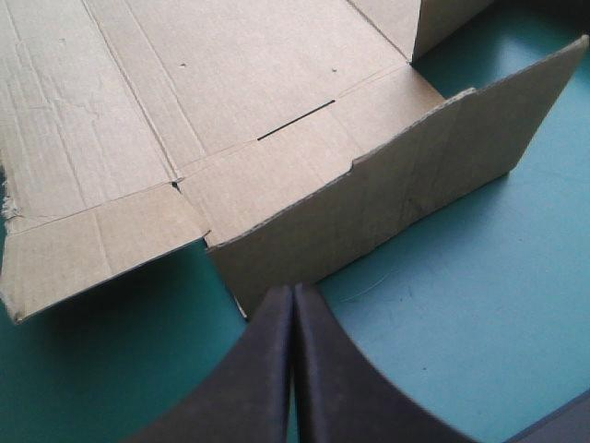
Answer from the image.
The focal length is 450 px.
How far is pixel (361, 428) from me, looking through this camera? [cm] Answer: 6.1 cm.
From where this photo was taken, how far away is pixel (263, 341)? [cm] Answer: 8.7 cm.
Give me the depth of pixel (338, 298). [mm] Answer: 244 mm.
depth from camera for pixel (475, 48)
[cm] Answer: 32.2 cm.
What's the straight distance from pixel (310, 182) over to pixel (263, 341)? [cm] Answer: 19.5 cm.
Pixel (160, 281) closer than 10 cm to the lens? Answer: No.
